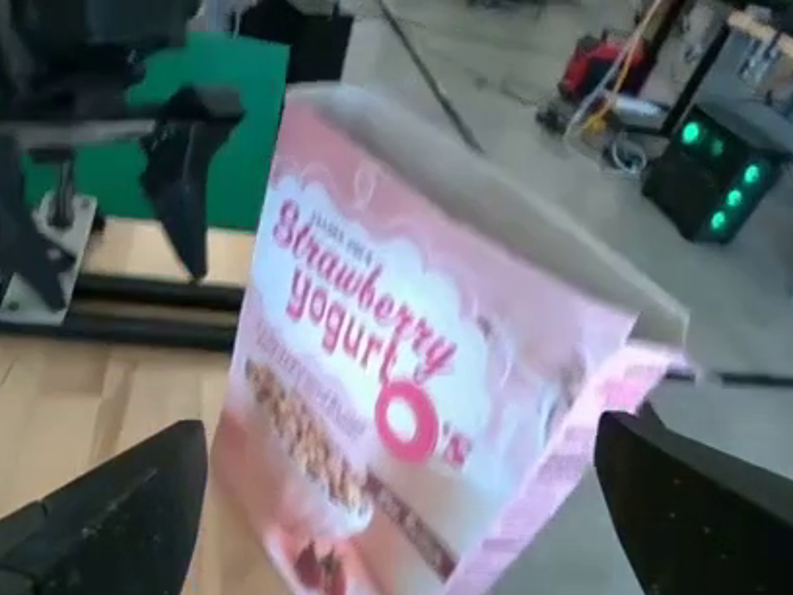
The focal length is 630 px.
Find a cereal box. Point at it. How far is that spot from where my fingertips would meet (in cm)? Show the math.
Where the fingertips would meet: pixel (390, 457), depth ~ 10.9 cm
Cereal box: pixel (451, 329), depth ~ 26.0 cm
Ahead = object depth - fingertip depth = 26.0 - 10.9 = 15.1 cm
Right of the fingertips ~ 4.0 cm
Down from the fingertips ~ -2.7 cm
Distance = sqrt(ahead**2 + right**2 + down**2) = sqrt(15.1**2 + 4.0**2 + (-2.7)**2) = 15.9 cm
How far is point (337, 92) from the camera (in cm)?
29.8
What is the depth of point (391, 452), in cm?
30.7
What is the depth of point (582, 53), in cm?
435.5
